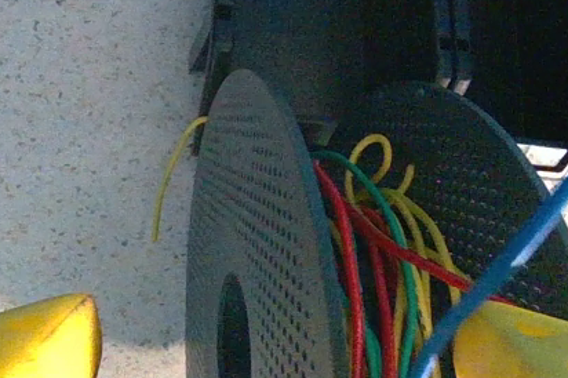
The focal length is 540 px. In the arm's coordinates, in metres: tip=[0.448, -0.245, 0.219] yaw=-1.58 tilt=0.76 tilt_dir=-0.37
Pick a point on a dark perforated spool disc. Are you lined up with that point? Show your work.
Dark perforated spool disc: at (258, 226)
Where the gripper would land if lowered vertically: (153, 279)
Offset right in the image ≈ 0.014 m
Offset up in the image ≈ 0.021 m
Image right, in the arm's axes = (cos(yaw), sin(yaw)) = (cos(-1.58), sin(-1.58)) = (-0.009, -1.000)
Image up, in the arm's axes = (-sin(yaw), cos(yaw)) = (1.000, -0.009)
Move = offset right · image right + offset up · image up = 0.014 · (-0.009, -1.000) + 0.021 · (1.000, -0.009) = (0.021, -0.014) m
Goal = tip + move = (0.448, -0.245) + (0.021, -0.014) = (0.469, -0.259) m
Distance to move = √(0.021² + (-0.014)²) = 0.025 m
Lined up (within 0.02 m)? 0.025 ≥ 0.02, so no
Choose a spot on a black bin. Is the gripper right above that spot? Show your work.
Black bin: at (542, 61)
Where the gripper would land if lowered vertically: (153, 279)
Offset right in the image ≈ 0.243 m
Offset up in the image ≈ 0.139 m
Image right, in the arm's axes = (cos(yaw), sin(yaw)) = (cos(-1.58), sin(-1.58)) = (-0.009, -1.000)
Image up, in the arm's axes = (-sin(yaw), cos(yaw)) = (1.000, -0.009)
Move = offset right · image right + offset up · image up = 0.243 · (-0.009, -1.000) + 0.139 · (1.000, -0.009) = (0.137, -0.244) m
Goal = tip + move = (0.448, -0.245) + (0.137, -0.244) = (0.585, -0.489) m
Distance to move = √(0.137² + (-0.244)²) = 0.280 m
Lined up (within 0.02 m)? 0.280 ≥ 0.02, so no
